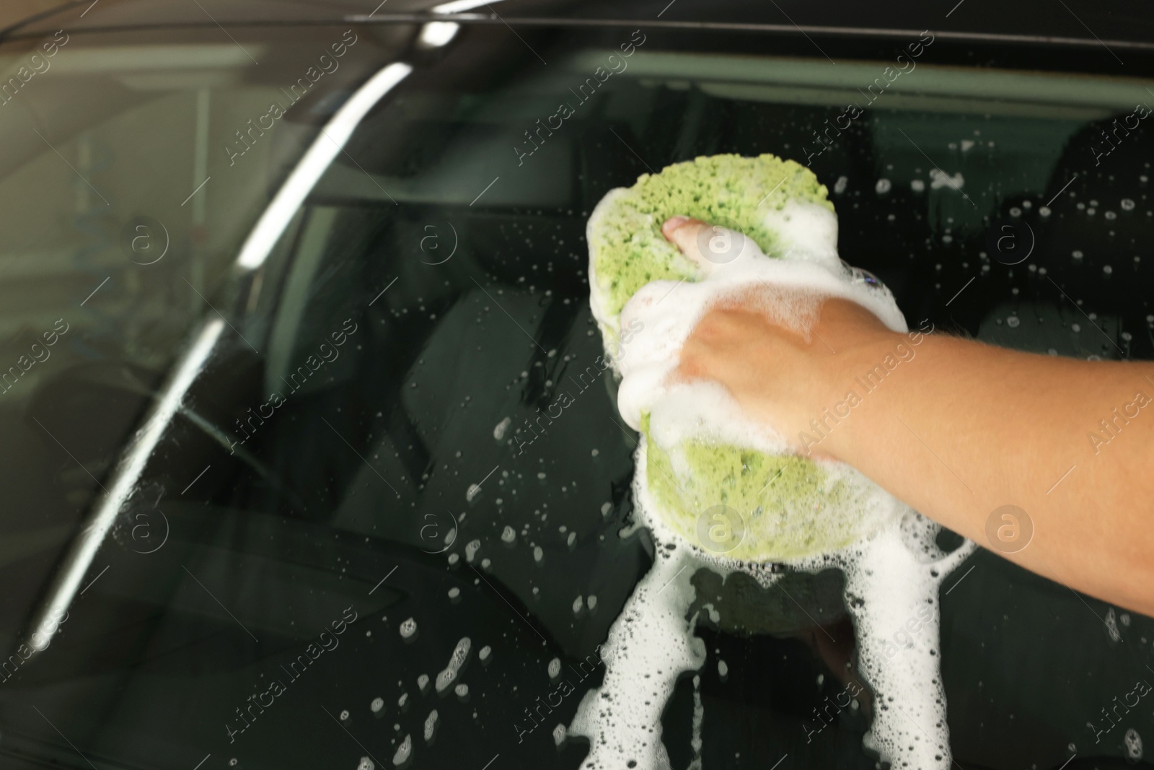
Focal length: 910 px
measured distance the wet sponge at x=697, y=198 to the green sponge at x=709, y=467	148 mm
depth of the green sponge at x=709, y=467	433 mm
the wet sponge at x=697, y=198 camera depth	487 mm
distance camera to the surface at x=449, y=446	473 mm
distance from the surface at x=449, y=446 to the surface at x=243, y=388	120 mm
the surface at x=529, y=375 camera distance	483 mm
